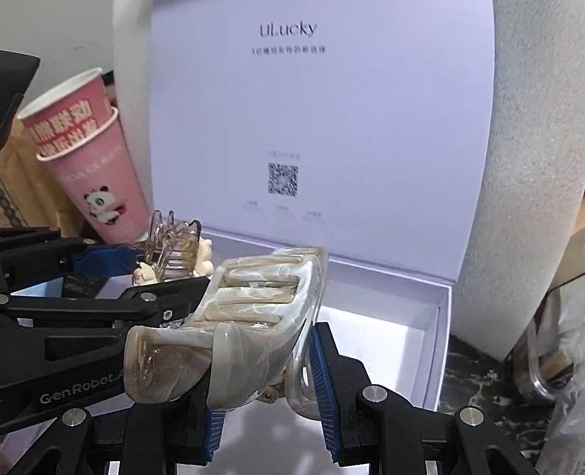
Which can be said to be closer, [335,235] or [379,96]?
[379,96]

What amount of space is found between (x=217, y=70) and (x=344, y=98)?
0.083 m

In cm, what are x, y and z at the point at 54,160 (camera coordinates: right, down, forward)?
(-19.8, -6.7, 21.4)

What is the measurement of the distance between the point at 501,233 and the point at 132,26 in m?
0.297

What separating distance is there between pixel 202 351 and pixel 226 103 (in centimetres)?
16.0

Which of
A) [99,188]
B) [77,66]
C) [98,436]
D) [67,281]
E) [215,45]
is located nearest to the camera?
[98,436]

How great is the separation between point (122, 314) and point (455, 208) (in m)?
0.166

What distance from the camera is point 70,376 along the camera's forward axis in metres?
0.070

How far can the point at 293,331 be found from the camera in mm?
105

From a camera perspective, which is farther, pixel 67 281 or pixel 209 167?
pixel 67 281

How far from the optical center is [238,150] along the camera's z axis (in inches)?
7.77

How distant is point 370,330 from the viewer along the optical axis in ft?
0.726

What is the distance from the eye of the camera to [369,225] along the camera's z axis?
0.599ft

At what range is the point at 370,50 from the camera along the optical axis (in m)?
0.147

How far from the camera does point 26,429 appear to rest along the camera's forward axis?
0.135 m

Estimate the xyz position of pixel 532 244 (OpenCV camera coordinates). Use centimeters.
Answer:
(12.5, 0.3, 13.5)

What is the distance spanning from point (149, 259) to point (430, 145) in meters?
0.161

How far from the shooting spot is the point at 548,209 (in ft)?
0.403

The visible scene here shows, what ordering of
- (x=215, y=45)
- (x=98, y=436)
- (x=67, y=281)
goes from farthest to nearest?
(x=67, y=281), (x=215, y=45), (x=98, y=436)

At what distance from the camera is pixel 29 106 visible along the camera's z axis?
0.209m

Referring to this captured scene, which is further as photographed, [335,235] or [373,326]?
[373,326]

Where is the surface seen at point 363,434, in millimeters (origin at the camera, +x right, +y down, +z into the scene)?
(17, 46, 65)

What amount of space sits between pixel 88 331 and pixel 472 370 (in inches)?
9.02
